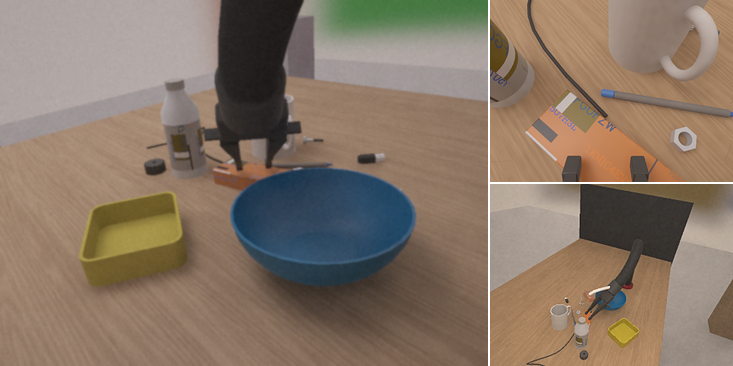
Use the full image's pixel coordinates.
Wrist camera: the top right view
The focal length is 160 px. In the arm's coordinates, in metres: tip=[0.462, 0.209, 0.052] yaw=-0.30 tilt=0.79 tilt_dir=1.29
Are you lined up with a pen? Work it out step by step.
Pen: pixel (667, 103)
Spot straight below the gripper: (606, 161)
Gap right in the image: about 0.059 m
Gap up in the image: about 0.052 m
Image right, in the arm's axes = (cos(yaw), sin(yaw)) = (cos(-0.30), sin(-0.30)) = (0.955, -0.296)
Image up, in the arm's axes = (-sin(yaw), cos(yaw)) = (0.296, 0.955)
Move = gap right * image right + gap up * image up = 0.059 * (0.955, -0.296) + 0.052 * (0.296, 0.955) = (0.072, 0.032) m
Target = tip + move = (0.462, 0.209) + (0.072, 0.032) = (0.534, 0.241) m
Length of the move = sqrt(0.072^2 + 0.032^2) = 0.079 m
Lined up (within 0.02 m)? 0.079 >= 0.02, so no
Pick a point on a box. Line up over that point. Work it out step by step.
Box: pixel (592, 143)
Spot straight below the gripper: (606, 161)
Gap right in the image: about -0.012 m
Gap up in the image: about 0.012 m
Image right, in the arm's axes = (cos(yaw), sin(yaw)) = (cos(-0.30), sin(-0.30)) = (0.955, -0.296)
Image up, in the arm's axes = (-sin(yaw), cos(yaw)) = (0.296, 0.955)
Move = gap right * image right + gap up * image up = -0.012 * (0.955, -0.296) + 0.012 * (0.296, 0.955) = (-0.008, 0.015) m
Target = tip + move = (0.462, 0.209) + (-0.008, 0.015) = (0.454, 0.224) m
Length of the move = sqrt((-0.008)^2 + 0.015^2) = 0.017 m
Lined up before moving (within 0.02 m)? 0.017 < 0.02, so yes
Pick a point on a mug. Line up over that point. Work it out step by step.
Mug: pixel (660, 35)
Spot straight below the gripper: (606, 161)
Gap right in the image: about 0.040 m
Gap up in the image: about 0.090 m
Image right, in the arm's axes = (cos(yaw), sin(yaw)) = (cos(-0.30), sin(-0.30)) = (0.955, -0.296)
Image up, in the arm's axes = (-sin(yaw), cos(yaw)) = (0.296, 0.955)
Move = gap right * image right + gap up * image up = 0.040 * (0.955, -0.296) + 0.090 * (0.296, 0.955) = (0.065, 0.074) m
Target = tip + move = (0.462, 0.209) + (0.065, 0.074) = (0.527, 0.283) m
Length of the move = sqrt(0.065^2 + 0.074^2) = 0.098 m
Lined up before moving (within 0.02 m)? 0.098 >= 0.02, so no
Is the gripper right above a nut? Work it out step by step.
Nut: pixel (689, 137)
Spot straight below the gripper: (606, 161)
Gap right in the image: about 0.076 m
Gap up in the image: about 0.019 m
Image right, in the arm's axes = (cos(yaw), sin(yaw)) = (cos(-0.30), sin(-0.30)) = (0.955, -0.296)
Image up, in the arm's axes = (-sin(yaw), cos(yaw)) = (0.296, 0.955)
Move = gap right * image right + gap up * image up = 0.076 * (0.955, -0.296) + 0.019 * (0.296, 0.955) = (0.078, -0.004) m
Target = tip + move = (0.462, 0.209) + (0.078, -0.004) = (0.540, 0.205) m
Length of the move = sqrt(0.078^2 + (-0.004)^2) = 0.078 m
Lined up (within 0.02 m)? 0.078 >= 0.02, so no
